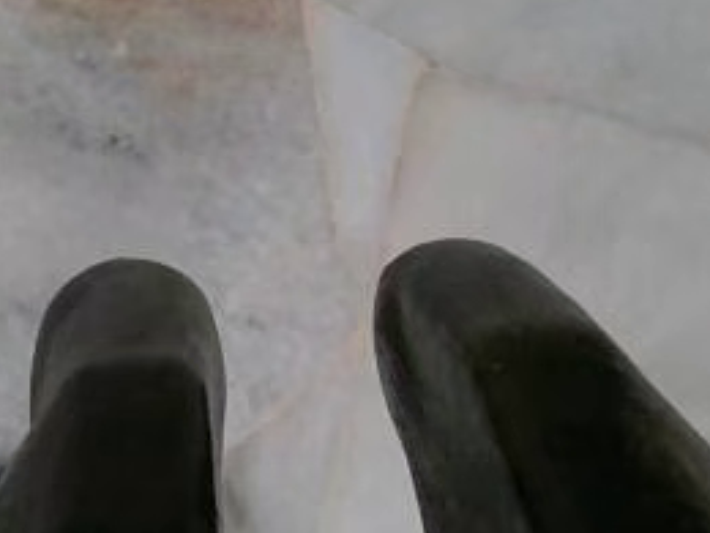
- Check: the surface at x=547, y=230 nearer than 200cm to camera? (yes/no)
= Yes.
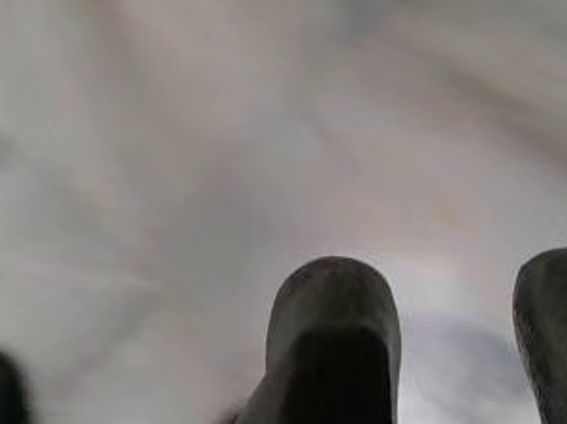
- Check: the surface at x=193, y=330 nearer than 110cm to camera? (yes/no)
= Yes.
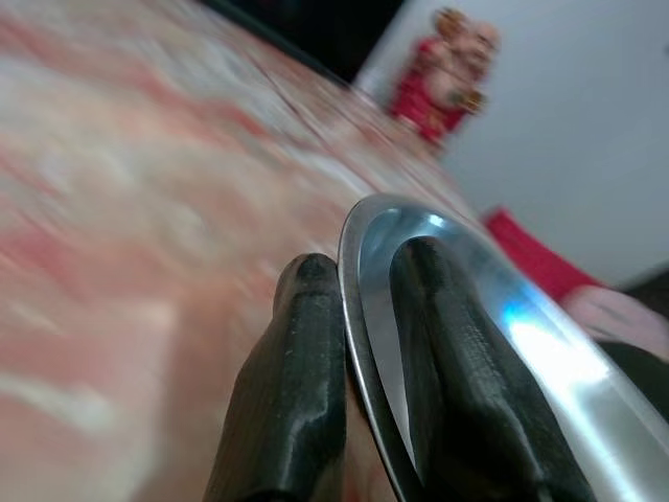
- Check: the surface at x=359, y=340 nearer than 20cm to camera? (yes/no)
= Yes.
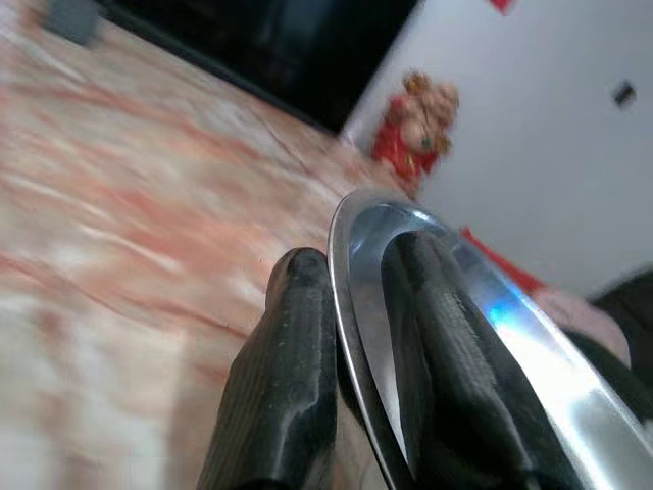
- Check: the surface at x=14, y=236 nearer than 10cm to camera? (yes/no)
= No.
